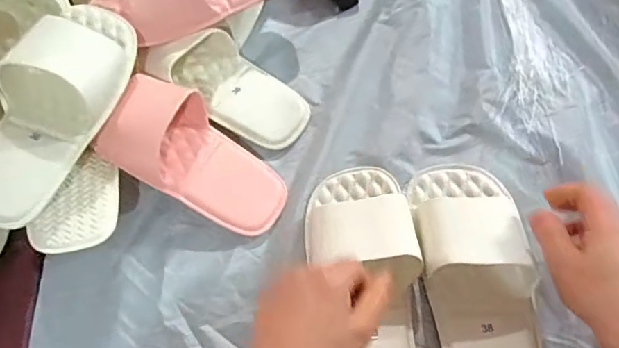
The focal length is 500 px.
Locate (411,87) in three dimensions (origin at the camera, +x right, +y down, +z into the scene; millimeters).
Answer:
(110, -93, 562)

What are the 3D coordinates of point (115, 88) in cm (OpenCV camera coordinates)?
(-18.0, -7.8, 46.2)

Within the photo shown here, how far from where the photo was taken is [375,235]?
0.45 metres

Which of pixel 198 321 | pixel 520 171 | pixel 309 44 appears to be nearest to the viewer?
pixel 198 321

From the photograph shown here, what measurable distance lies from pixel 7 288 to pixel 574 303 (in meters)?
0.51

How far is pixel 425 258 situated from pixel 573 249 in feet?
0.38

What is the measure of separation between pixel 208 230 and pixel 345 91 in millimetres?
217

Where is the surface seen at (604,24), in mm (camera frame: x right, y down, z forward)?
(333, -168, 596)

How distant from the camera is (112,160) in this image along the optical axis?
0.47 meters

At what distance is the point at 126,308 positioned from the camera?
0.46 meters

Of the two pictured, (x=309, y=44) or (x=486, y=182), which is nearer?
(x=486, y=182)

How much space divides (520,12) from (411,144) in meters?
0.22

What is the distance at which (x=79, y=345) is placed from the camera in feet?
1.48

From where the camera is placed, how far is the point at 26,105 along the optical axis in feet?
1.44

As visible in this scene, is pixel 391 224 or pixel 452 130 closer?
pixel 391 224

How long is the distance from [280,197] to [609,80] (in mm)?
380

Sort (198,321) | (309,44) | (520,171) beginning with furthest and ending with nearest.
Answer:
(309,44), (520,171), (198,321)

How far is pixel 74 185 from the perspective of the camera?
1.508ft

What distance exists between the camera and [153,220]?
497 mm

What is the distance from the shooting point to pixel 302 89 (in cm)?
57.1

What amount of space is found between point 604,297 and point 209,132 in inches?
14.67

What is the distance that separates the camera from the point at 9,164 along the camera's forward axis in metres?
0.43
